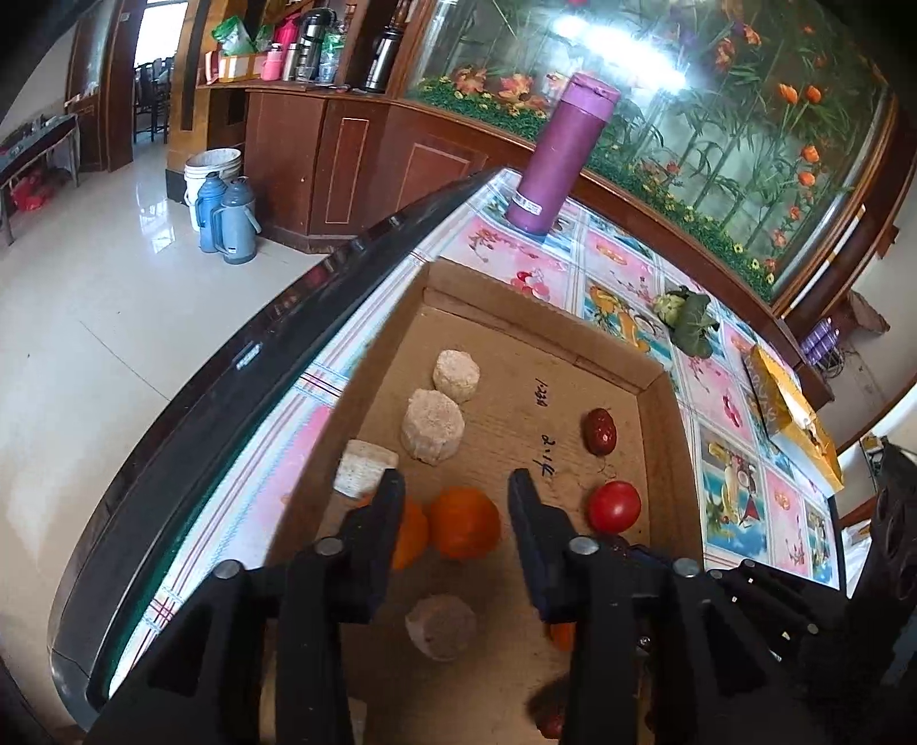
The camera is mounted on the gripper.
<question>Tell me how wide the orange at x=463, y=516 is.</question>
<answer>2.9 cm</answer>
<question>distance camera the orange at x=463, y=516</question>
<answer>13.4 cm</answer>
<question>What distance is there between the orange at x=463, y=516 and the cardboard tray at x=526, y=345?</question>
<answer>15.7 cm</answer>
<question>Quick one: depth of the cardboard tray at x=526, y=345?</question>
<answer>25.8 cm</answer>
